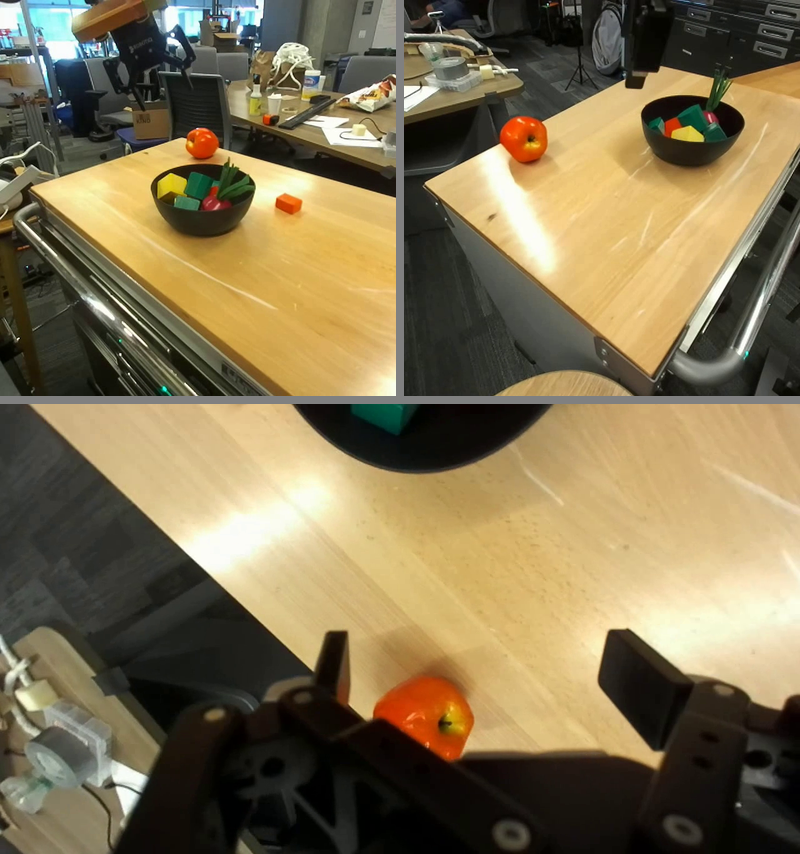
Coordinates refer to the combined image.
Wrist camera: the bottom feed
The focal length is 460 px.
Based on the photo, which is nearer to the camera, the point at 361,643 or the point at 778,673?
the point at 778,673

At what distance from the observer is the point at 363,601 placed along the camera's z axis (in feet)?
1.25

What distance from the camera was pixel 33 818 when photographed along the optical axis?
1.29 m

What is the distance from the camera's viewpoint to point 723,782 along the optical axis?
0.08 m

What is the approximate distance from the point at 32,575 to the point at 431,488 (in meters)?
2.37

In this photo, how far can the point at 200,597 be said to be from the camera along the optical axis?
49.32 inches

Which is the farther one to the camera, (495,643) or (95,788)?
(95,788)

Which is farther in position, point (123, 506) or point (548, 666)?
point (123, 506)

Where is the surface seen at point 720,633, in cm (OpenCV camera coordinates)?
(20.7, 0.1, 29.7)

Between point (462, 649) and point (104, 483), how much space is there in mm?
1732

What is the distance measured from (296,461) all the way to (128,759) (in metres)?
0.94

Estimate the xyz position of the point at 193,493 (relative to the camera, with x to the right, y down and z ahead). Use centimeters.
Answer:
(-17.5, -11.5, 38.5)

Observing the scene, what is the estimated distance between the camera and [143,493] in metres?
0.40

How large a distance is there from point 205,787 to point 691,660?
0.33 meters

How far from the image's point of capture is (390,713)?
1.136ft

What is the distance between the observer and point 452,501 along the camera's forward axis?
314 mm

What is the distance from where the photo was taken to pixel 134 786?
3.413ft
